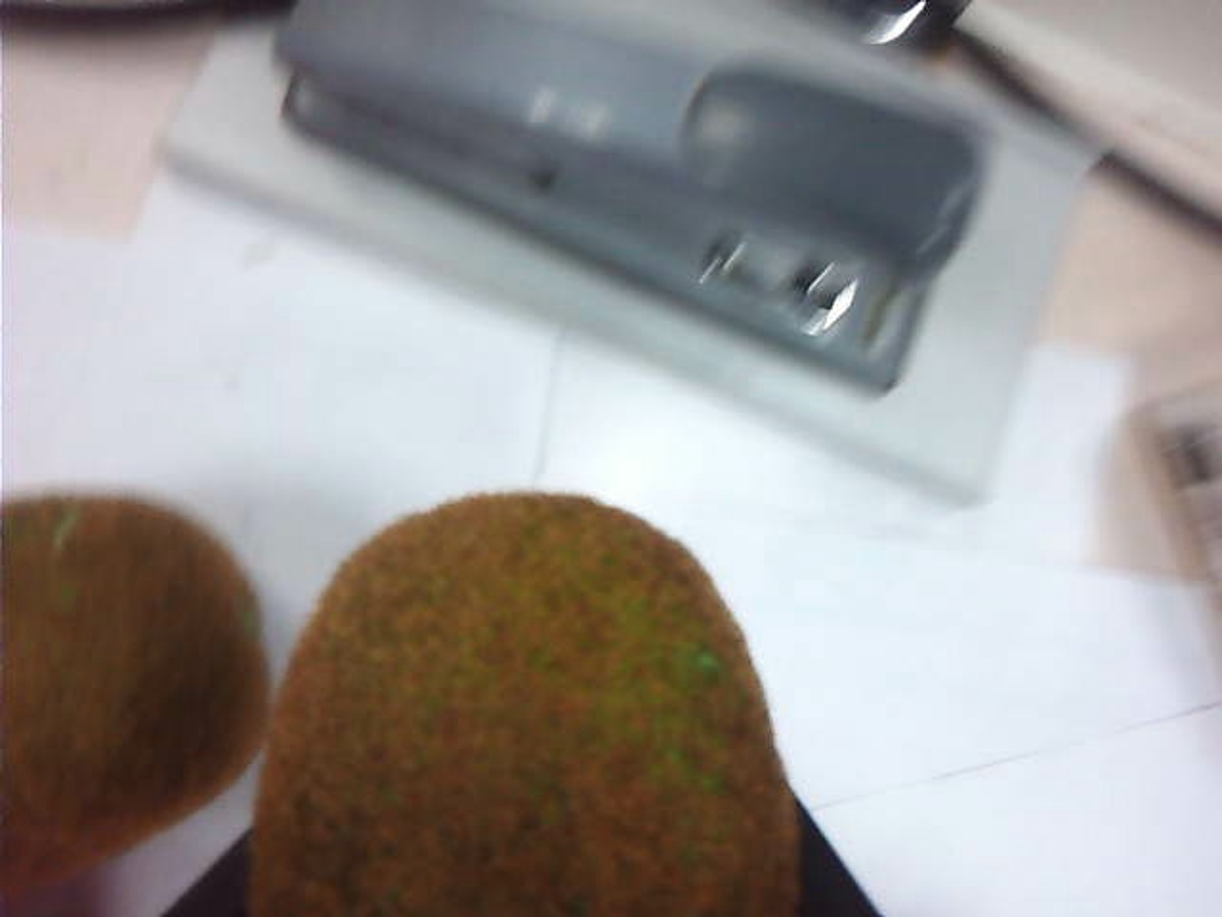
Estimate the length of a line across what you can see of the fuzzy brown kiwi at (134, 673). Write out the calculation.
Actual span ~ 5.0 cm
Edge pixels: (134, 501), (134, 841)
Span in pixels = 841 - 501 = 340 px
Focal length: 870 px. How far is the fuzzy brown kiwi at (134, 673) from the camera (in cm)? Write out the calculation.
Distance from the camera = focal length * actual span / span in pixels = 870 * 5.0 / 340 = 12.8 cm
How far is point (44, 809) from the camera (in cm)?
11.7
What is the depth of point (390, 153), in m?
0.17
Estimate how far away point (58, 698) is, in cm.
11.5
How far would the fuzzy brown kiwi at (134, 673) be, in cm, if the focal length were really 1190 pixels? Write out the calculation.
Distance from the camera = focal length * actual span / span in pixels = 1190 * 5.0 / 340 = 17.5 cm
